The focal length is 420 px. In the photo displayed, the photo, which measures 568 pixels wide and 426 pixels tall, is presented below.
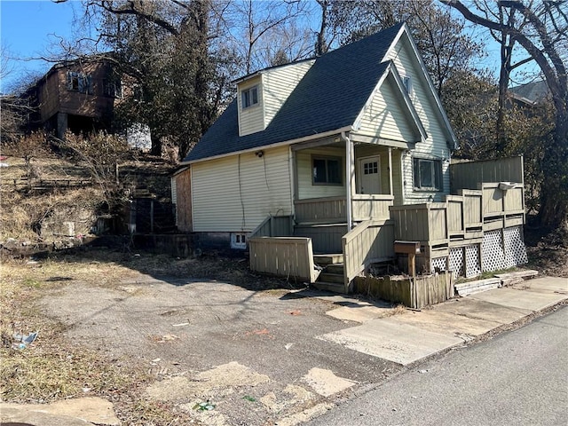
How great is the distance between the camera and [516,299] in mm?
9859

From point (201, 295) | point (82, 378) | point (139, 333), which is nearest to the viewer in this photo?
point (82, 378)

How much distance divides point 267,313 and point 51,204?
1191 centimetres

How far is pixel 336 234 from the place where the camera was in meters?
11.7

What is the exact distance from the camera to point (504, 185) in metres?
13.5

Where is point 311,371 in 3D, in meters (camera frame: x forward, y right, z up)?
(5.22, 0.34, -1.95)

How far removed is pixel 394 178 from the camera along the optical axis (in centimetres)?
1482

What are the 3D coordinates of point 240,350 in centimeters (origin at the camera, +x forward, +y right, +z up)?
(589, -61, -190)

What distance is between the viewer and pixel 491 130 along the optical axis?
20.6 meters

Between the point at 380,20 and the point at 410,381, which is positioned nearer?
the point at 410,381

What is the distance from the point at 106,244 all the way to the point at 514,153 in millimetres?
17117

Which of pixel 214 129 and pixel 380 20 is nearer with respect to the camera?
pixel 214 129

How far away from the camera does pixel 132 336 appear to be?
247 inches

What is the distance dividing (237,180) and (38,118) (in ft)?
78.0

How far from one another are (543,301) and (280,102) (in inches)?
400

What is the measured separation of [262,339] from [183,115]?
20340 mm

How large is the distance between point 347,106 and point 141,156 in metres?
18.6

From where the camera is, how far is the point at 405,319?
791 centimetres

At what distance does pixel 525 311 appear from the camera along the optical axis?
873 cm

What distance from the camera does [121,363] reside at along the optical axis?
5195mm

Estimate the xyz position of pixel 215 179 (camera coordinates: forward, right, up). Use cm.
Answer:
(1636, -265, 128)

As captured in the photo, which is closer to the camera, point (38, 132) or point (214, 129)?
point (214, 129)

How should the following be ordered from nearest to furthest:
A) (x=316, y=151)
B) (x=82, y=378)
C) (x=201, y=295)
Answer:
(x=82, y=378)
(x=201, y=295)
(x=316, y=151)
